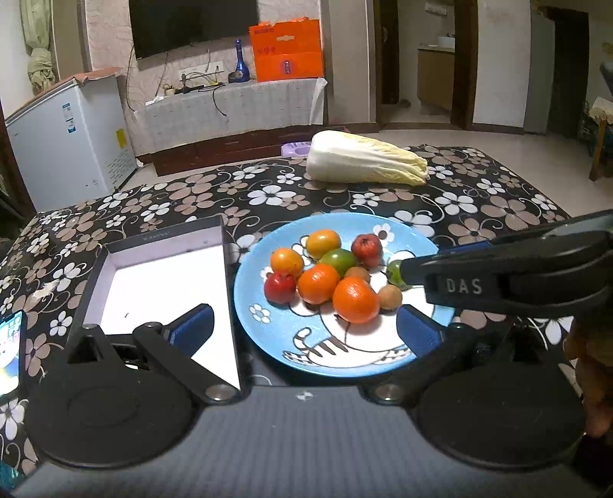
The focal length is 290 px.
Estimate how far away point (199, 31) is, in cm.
153.1
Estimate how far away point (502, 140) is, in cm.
214.6
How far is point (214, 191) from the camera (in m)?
0.495
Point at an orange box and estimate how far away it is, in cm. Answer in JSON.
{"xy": [286, 49], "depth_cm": 141.7}
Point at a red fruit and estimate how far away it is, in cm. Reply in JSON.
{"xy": [279, 287], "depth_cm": 26.1}
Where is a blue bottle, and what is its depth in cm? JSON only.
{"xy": [241, 76], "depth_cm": 169.2}
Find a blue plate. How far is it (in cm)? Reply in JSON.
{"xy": [307, 339], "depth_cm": 24.0}
